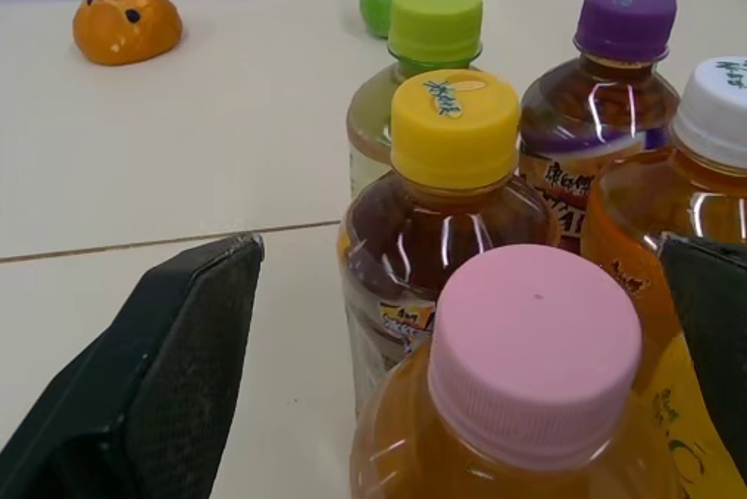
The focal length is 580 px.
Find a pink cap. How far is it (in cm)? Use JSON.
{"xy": [534, 361], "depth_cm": 7.7}
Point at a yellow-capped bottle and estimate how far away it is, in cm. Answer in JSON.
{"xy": [452, 202], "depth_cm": 13.6}
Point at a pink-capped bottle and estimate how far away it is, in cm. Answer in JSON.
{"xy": [508, 437], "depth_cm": 7.8}
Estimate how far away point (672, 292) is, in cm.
9.9
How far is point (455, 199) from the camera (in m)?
0.14
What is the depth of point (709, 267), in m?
0.09
